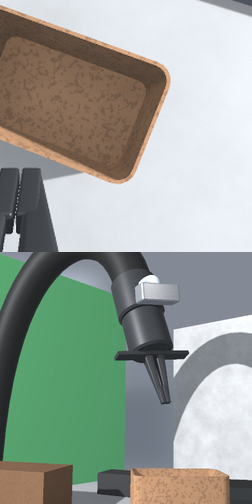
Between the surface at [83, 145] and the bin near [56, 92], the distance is 1.7 inches.
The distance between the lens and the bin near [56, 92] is 11.3 inches.
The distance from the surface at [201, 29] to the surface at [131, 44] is 2.0 inches.
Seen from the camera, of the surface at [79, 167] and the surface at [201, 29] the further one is the surface at [201, 29].
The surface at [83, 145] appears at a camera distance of 11.3 inches.
